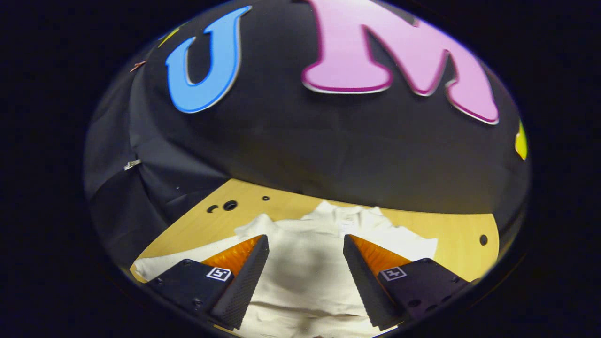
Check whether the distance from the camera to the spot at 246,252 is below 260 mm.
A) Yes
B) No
A)
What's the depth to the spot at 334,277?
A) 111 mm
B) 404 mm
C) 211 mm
C)
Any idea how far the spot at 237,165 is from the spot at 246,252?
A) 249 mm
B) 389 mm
B)
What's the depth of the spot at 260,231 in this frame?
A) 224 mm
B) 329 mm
B)
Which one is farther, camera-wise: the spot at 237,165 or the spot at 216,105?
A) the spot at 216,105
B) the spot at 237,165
B)
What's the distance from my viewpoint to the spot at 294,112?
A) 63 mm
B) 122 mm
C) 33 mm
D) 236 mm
D)
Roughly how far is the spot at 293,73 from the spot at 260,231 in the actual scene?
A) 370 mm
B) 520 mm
A)
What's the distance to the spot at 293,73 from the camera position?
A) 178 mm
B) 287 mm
A)
